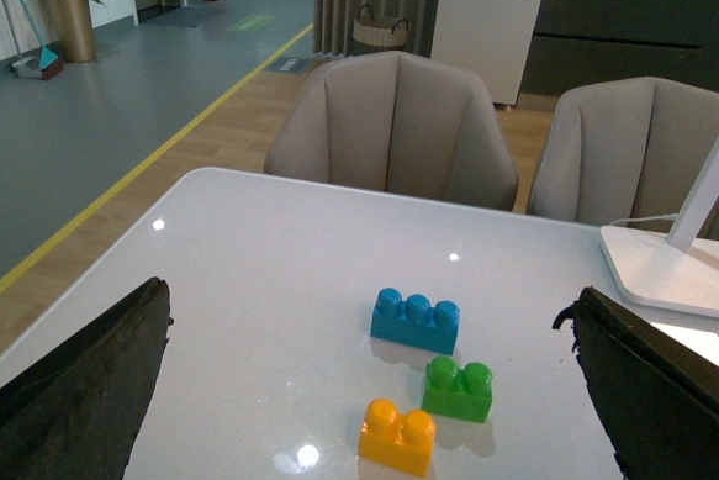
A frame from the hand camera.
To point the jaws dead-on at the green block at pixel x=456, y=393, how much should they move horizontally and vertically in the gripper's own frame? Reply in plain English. In the gripper's own frame, pointing the fingers straight at the green block at pixel x=456, y=393 calls for a shift of 11.9 centimeters right and 32.4 centimeters down.
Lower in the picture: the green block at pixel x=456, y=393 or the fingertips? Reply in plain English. The green block at pixel x=456, y=393 is lower in the picture.
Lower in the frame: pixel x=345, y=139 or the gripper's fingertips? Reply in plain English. The gripper's fingertips are lower in the frame.
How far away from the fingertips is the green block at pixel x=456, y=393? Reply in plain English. From the end effector fingertips to the green block at pixel x=456, y=393 it is 41.5 centimeters.
